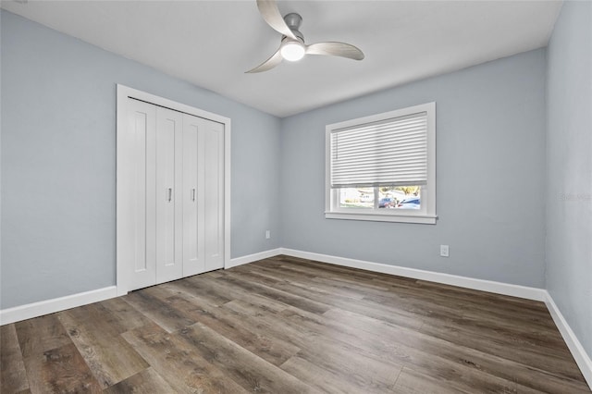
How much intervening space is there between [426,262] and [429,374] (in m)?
1.91

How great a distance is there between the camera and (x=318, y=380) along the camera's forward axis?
1.43 meters

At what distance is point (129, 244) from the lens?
2.78m

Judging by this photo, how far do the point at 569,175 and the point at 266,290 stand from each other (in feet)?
9.04

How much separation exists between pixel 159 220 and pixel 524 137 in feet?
13.4

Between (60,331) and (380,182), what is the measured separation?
143 inches

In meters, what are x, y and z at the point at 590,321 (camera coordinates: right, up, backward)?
(1.61, -0.68, -1.39)

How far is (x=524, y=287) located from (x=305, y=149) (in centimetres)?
334

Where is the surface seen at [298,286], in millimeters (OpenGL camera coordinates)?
(27, -1048, -2988)

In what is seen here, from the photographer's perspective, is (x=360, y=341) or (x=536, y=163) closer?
(x=360, y=341)

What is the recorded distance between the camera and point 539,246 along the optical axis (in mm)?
2518

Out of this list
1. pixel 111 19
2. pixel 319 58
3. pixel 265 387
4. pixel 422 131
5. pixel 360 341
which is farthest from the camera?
pixel 422 131

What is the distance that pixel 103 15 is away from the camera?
6.97 ft

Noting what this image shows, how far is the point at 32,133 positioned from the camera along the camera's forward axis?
7.14ft

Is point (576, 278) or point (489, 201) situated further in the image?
point (489, 201)

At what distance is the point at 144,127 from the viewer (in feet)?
9.60

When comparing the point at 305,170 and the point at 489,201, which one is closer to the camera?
the point at 489,201

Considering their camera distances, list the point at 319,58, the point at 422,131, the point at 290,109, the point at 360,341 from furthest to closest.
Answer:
the point at 290,109
the point at 422,131
the point at 319,58
the point at 360,341

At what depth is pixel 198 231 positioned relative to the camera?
11.4 ft

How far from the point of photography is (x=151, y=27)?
7.43 feet

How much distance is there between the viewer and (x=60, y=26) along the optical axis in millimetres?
2254

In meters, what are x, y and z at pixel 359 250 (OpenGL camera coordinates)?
(0.94, -0.79, -3.77)

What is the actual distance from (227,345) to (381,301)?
1.54m
